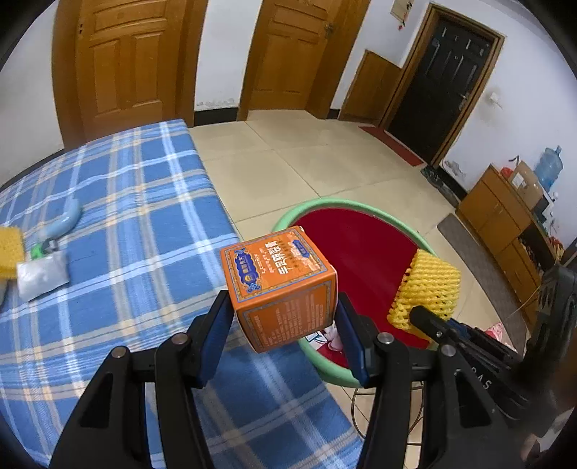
What's the straight distance from the orange box at (281, 285) over to the blue checked tablecloth at (126, 224)? Use cm. Answer in JSON.

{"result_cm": 17.8}

Nearer to camera: the blue checked tablecloth at (126, 224), or the orange box at (281, 285)? Answer in JSON.

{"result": "orange box"}

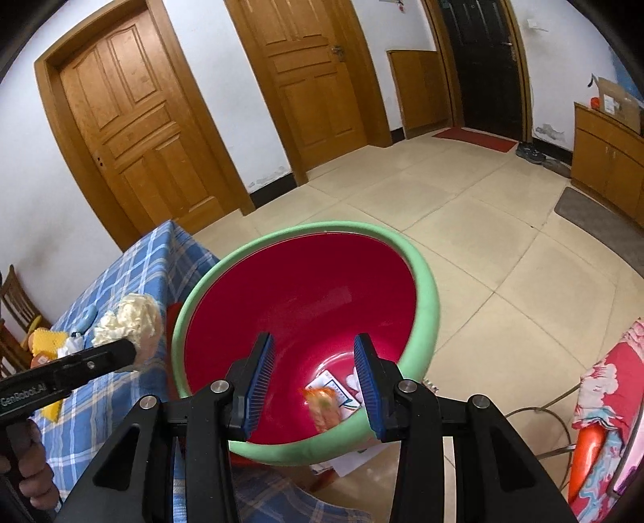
What's the straight distance from the blue plaid tablecloth at (133, 266) over to the basin at (427, 294)? Use cm. Answer in JSON.

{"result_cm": 43.1}

Nearer to camera: the basin at (427, 294), or the surface at (283, 472)? Answer in JSON.

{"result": "basin at (427, 294)"}

